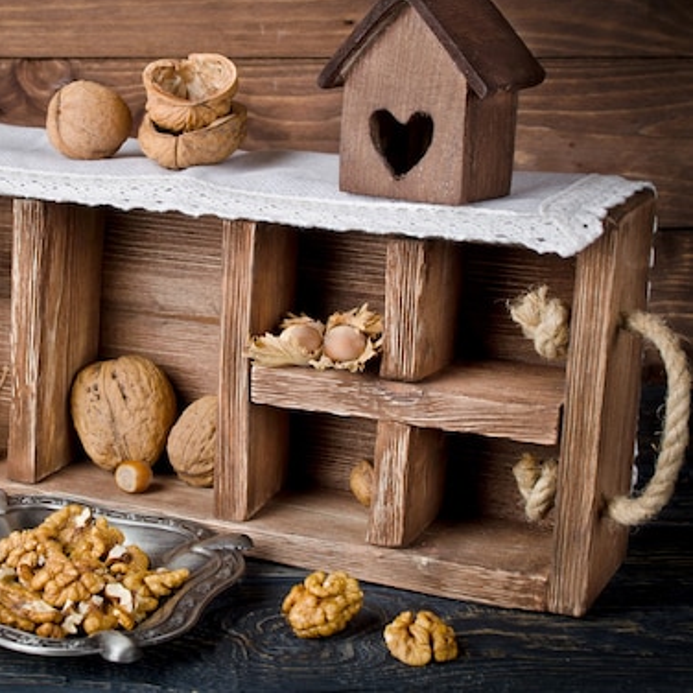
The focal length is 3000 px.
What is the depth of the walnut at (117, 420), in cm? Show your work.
Opposite edges: (111, 358), (111, 471)
Physical size: about 5.0 cm
Apparent size = 471 - 358 = 113 px
Distance from the camera = focal length * physical size / apparent size = 3000 * 5.0 / 113 = 132.7 cm
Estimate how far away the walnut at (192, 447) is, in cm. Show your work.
Opposite edges: (202, 396), (202, 488)
Physical size: about 4.0 cm
Apparent size = 488 - 396 = 92 px
Distance from the camera = focal length * physical size / apparent size = 3000 * 4.0 / 92 = 130.4 cm
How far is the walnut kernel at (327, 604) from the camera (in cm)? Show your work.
Opposite edges: (281, 604), (363, 604)
Physical size: about 3.3 cm
Apparent size = 363 - 281 = 82 px
Distance from the camera = focal length * physical size / apparent size = 3000 * 3.3 / 82 = 120.7 cm
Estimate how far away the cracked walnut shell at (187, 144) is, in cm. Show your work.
Opposite edges: (137, 140), (246, 132)
Physical size: about 4.7 cm
Apparent size = sqrt((246 - 137)^2 + (140 - 132)^2) = 109 px
Distance from the camera = focal length * physical size / apparent size = 3000 * 4.7 / 109 = 129.4 cm
